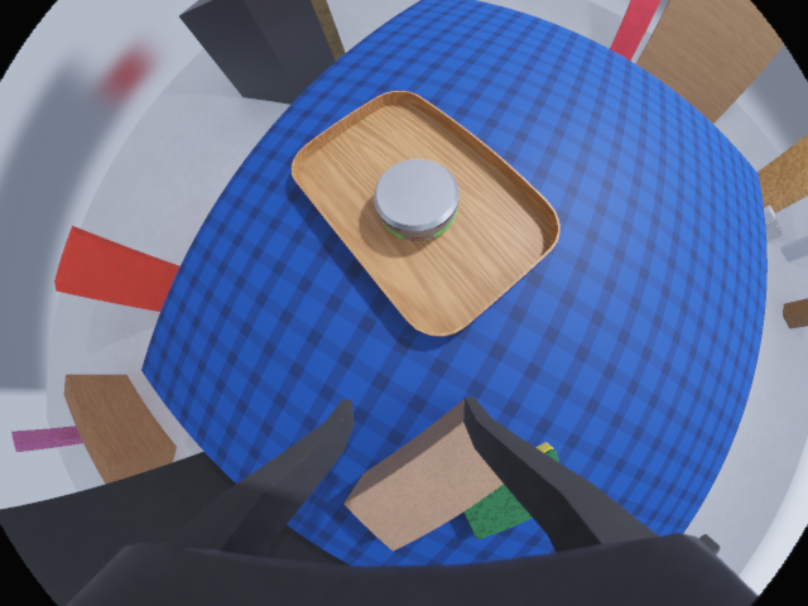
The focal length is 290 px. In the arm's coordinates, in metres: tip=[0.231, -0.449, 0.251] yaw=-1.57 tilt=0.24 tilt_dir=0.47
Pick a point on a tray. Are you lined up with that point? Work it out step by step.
Tray: pixel (446, 261)
Going straight down, the gripper lands at: (426, 374)
Offset right in the picture ~ 0.023 m
Offset up in the picture ~ 0.112 m
Picture right, in the arm's axes = (cos(yaw), sin(yaw)) = (cos(-1.57), sin(-1.57)) = (0.001, -1.000)
Picture up, in the arm's axes = (-sin(yaw), cos(yaw)) = (1.000, 0.001)
Move = offset right * picture right + offset up * picture up = 0.023 * (0.001, -1.000) + 0.112 * (1.000, 0.001) = (0.112, -0.023) m
New position = tip + move = (0.231, -0.449) + (0.112, -0.023) = (0.343, -0.472) m
Distance to move = sqrt(0.112**2 + (-0.023)**2) = 0.114 m
Lined up (within 0.02 m)? 0.114 >= 0.02, so no
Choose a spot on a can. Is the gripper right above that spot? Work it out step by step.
Can: pixel (417, 200)
Going straight down, the gripper lands at: (426, 374)
Offset right in the picture ~ -0.002 m
Offset up in the picture ~ 0.165 m
Picture right, in the arm's axes = (cos(yaw), sin(yaw)) = (cos(-1.57), sin(-1.57)) = (0.001, -1.000)
Picture up, in the arm's axes = (-sin(yaw), cos(yaw)) = (1.000, 0.001)
Move = offset right * picture right + offset up * picture up = -0.002 * (0.001, -1.000) + 0.165 * (1.000, 0.001) = (0.165, 0.002) m
New position = tip + move = (0.231, -0.449) + (0.165, 0.002) = (0.396, -0.447) m
Distance to move = sqrt(0.165**2 + 0.002**2) = 0.165 m
Lined up (within 0.02 m)? 0.165 >= 0.02, so no
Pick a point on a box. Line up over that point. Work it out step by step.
Box: pixel (423, 484)
Going straight down, the gripper lands at: (426, 374)
Offset right in the picture ~ 0.000 m
Offset up in the picture ~ -0.083 m
Picture right, in the arm's axes = (cos(yaw), sin(yaw)) = (cos(-1.57), sin(-1.57)) = (0.001, -1.000)
Picture up, in the arm's axes = (-sin(yaw), cos(yaw)) = (1.000, 0.001)
Move = offset right * picture right + offset up * picture up = 0.000 * (0.001, -1.000) + (-0.083) * (1.000, 0.001) = (-0.083, 0.000) m
New position = tip + move = (0.231, -0.449) + (-0.083, 0.000) = (0.148, -0.449) m
Distance to move = sqrt((-0.083)**2 + 0.000**2) = 0.083 m
Lined up before moving (within 0.02 m)? 0.083 >= 0.02, so no
